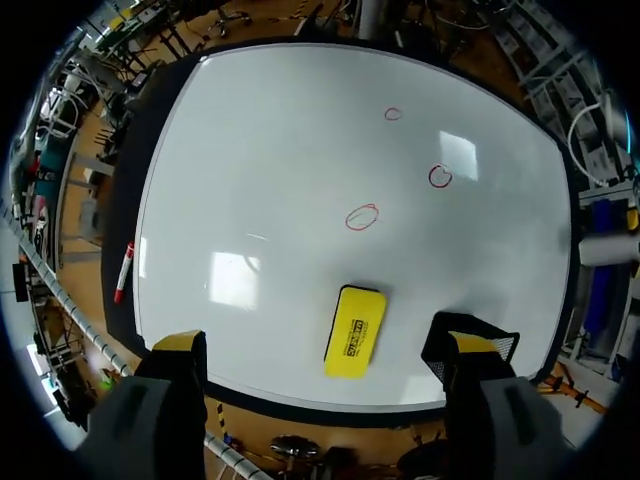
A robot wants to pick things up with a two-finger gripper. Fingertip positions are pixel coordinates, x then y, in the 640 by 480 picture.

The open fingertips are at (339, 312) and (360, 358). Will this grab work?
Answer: No

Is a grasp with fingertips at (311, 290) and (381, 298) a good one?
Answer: No

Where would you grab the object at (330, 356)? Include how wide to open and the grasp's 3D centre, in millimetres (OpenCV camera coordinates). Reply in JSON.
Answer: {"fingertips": [[322, 326], [380, 335]], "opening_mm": 72, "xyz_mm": [32, 102, 234]}

